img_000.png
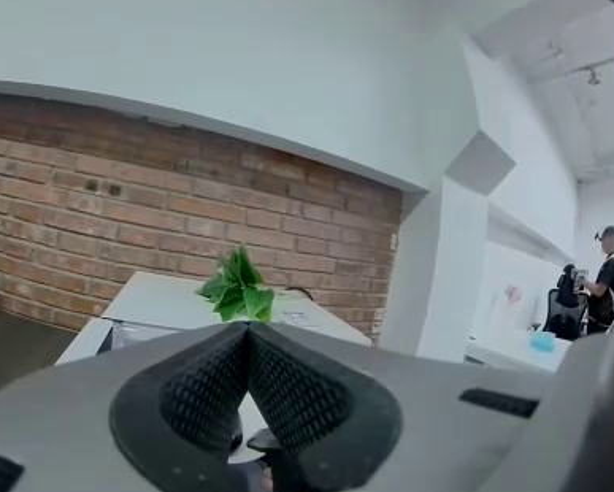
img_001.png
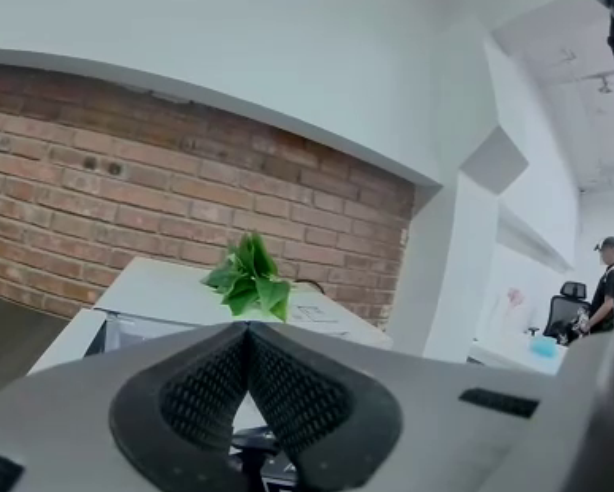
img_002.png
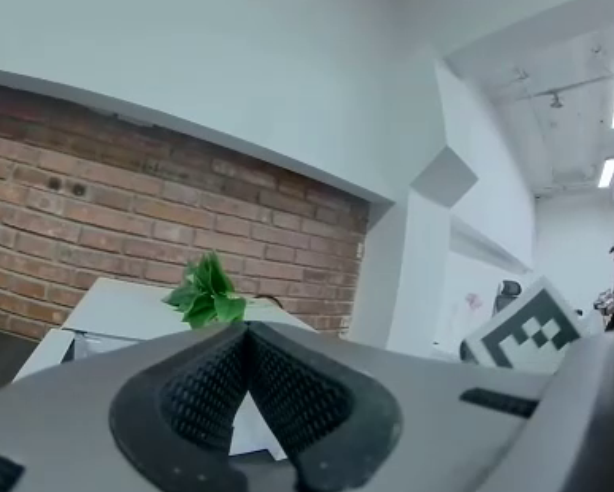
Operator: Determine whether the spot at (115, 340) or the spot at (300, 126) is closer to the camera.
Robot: The spot at (115, 340).
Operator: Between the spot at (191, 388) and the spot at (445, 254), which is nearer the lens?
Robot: The spot at (191, 388).
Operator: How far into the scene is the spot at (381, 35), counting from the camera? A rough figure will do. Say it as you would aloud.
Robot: Eighty-nine centimetres.
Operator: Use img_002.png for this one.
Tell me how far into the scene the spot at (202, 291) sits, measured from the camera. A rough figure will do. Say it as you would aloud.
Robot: Thirty-eight centimetres.
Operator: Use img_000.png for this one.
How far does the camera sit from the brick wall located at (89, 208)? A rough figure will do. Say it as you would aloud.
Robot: Forty-five centimetres.
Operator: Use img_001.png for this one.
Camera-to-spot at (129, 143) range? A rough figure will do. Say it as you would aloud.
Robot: Forty-seven centimetres.
